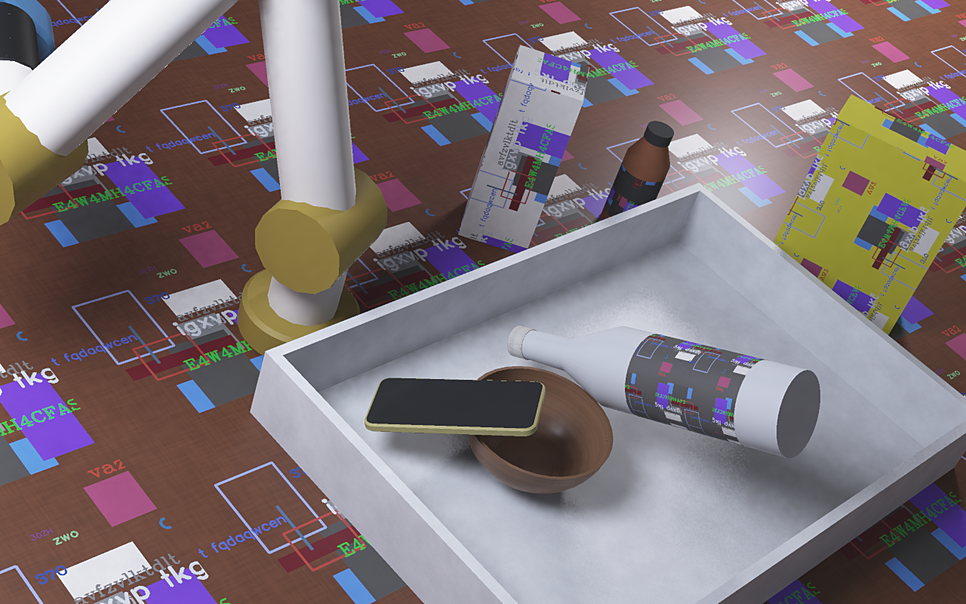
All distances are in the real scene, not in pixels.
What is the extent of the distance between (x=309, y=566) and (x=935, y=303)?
0.88 meters

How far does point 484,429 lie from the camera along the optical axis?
1.29 meters

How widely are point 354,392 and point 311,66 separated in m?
0.31

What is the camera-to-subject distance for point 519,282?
4.964 ft

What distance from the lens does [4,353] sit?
1.31 m

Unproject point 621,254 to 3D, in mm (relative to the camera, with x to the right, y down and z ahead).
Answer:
(149, -51, 1636)

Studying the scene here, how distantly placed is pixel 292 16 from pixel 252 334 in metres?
0.31

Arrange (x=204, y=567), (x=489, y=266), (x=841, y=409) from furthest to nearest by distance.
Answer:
(x=841, y=409) > (x=489, y=266) > (x=204, y=567)

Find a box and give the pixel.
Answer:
[524,149]

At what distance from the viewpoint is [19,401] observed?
1.28 metres

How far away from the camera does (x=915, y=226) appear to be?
5.280 ft

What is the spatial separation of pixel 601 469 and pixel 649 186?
1.253 feet

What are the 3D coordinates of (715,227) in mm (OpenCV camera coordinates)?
(255, -82, 1669)

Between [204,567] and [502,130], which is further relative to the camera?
[502,130]

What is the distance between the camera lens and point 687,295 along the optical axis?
164.1cm

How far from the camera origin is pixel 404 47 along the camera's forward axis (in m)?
1.87

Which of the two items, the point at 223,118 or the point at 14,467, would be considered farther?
the point at 223,118

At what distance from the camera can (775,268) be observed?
1.63m
